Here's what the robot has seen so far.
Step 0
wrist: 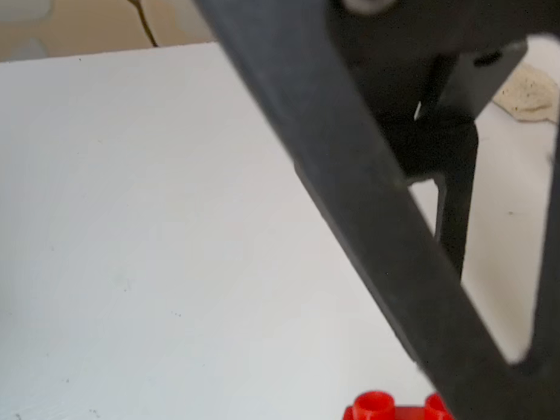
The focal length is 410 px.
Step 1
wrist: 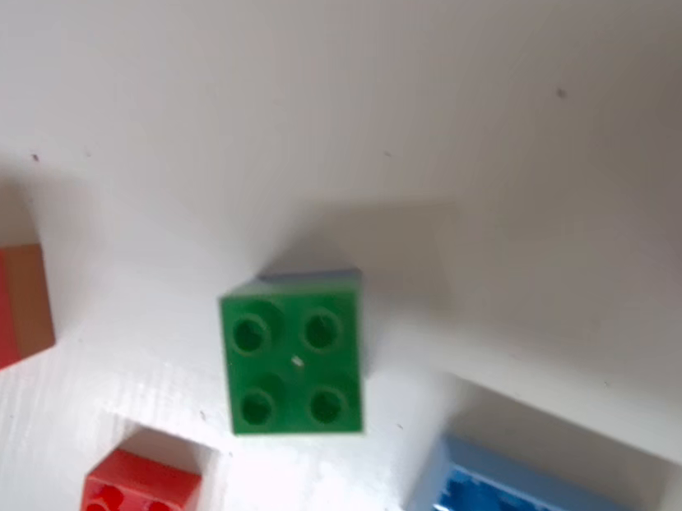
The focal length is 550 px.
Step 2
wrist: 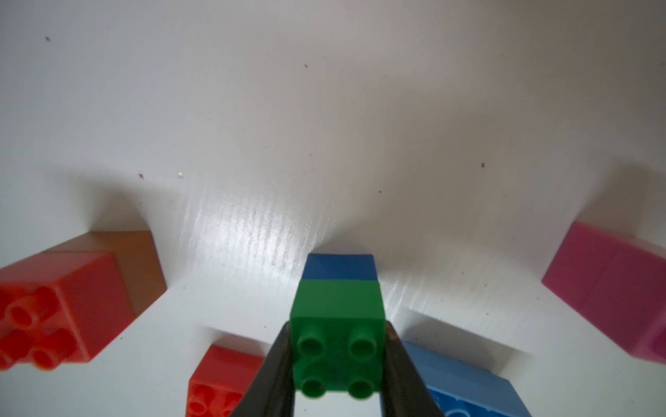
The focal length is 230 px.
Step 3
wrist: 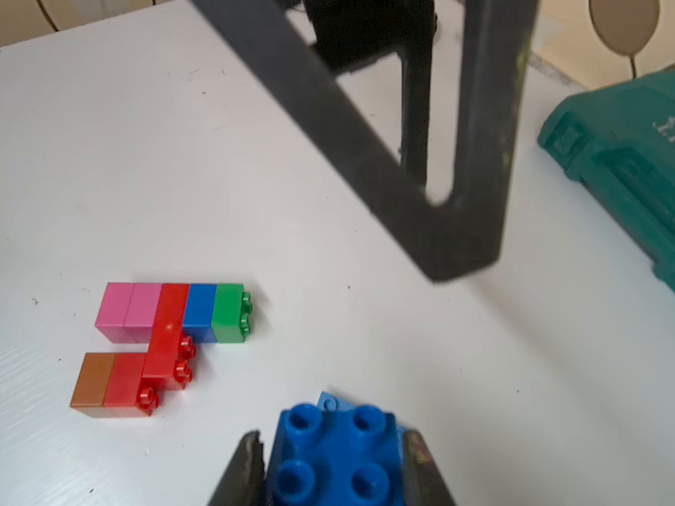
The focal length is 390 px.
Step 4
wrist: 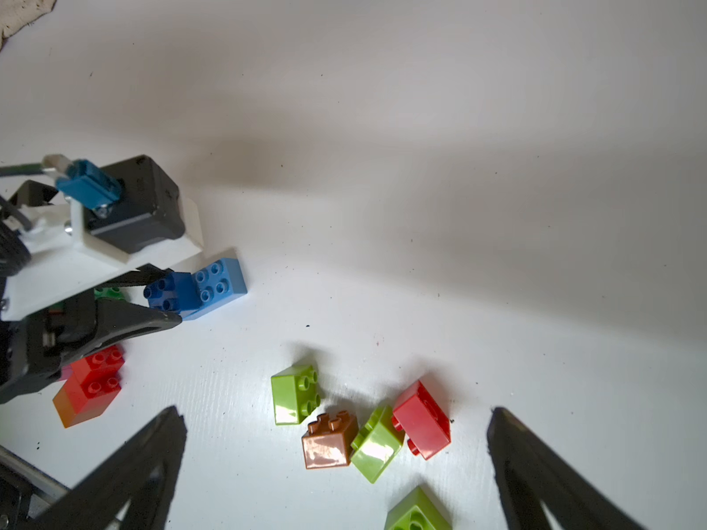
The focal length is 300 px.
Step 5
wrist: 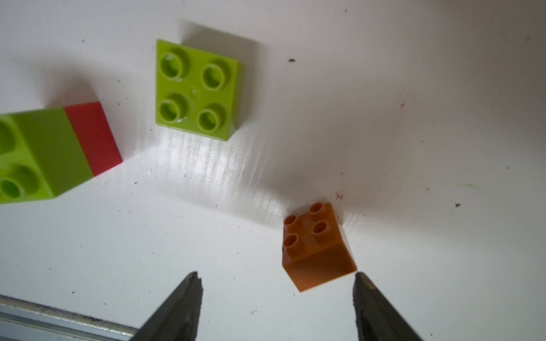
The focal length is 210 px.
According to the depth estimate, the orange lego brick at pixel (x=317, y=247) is ten centimetres from the camera.
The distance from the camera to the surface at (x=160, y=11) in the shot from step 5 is nine centimetres.
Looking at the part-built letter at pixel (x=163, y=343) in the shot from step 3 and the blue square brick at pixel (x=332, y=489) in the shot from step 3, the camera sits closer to the blue square brick.
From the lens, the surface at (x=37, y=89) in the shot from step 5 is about eleven centimetres away.
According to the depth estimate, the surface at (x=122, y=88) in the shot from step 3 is forty-three centimetres from the camera.
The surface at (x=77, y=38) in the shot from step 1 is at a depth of fifteen centimetres.
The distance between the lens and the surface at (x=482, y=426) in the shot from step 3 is twenty-nine centimetres.
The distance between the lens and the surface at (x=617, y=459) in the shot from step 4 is nineteen centimetres.
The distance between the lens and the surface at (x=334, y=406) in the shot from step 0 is twenty-four centimetres.
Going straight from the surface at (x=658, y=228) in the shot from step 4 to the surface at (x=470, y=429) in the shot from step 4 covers sixteen centimetres.
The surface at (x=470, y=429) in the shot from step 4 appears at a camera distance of twenty-one centimetres.
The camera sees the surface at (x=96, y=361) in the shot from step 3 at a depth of twenty-five centimetres.
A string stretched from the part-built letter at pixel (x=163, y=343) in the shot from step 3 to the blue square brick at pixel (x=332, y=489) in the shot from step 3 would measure twenty-two centimetres.
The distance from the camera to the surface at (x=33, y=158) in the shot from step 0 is forty centimetres.
